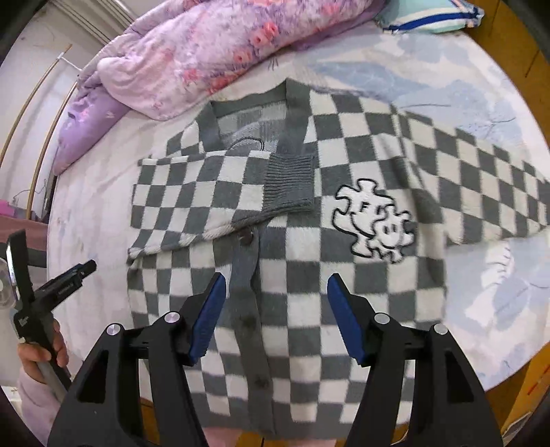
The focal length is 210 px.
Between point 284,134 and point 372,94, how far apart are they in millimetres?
189

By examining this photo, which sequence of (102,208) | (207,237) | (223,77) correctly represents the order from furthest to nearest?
(102,208) > (223,77) > (207,237)

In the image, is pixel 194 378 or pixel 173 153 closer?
pixel 194 378

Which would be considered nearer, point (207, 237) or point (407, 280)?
point (407, 280)

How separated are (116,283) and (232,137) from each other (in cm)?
43.4

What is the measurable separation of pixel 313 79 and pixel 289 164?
0.209 m

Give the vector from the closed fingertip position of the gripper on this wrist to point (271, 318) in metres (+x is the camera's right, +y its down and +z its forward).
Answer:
(-0.005, 0.090, 0.135)

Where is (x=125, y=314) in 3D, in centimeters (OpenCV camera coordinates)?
(-34.9, 21.1, 37.2)

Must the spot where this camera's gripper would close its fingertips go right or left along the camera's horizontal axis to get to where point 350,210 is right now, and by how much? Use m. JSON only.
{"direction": "right", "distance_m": 0.100}

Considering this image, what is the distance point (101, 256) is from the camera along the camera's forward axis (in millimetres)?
431

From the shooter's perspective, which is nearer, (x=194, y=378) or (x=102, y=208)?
(x=194, y=378)

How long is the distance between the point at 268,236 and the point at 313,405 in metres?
0.275

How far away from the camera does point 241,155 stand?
13.21 inches

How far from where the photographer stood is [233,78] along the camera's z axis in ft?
1.296

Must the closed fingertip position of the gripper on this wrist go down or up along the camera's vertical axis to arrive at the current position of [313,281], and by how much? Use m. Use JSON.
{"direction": "down", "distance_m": 0.038}

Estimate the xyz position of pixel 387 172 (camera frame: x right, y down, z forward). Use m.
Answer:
(0.161, -0.073, 0.266)

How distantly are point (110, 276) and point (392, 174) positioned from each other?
2.080 feet

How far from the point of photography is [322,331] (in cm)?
25.6

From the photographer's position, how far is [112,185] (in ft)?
1.536

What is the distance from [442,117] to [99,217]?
0.858m

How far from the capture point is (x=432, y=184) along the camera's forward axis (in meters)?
0.244

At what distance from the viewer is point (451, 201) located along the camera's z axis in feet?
0.748

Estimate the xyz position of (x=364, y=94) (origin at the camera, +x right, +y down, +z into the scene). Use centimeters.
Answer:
(16.5, -23.8, 31.1)

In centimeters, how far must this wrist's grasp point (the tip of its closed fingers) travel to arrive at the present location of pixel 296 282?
15.1

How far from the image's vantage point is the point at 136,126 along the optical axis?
493 mm

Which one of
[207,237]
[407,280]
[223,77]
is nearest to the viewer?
[407,280]

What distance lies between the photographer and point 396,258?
0.245m
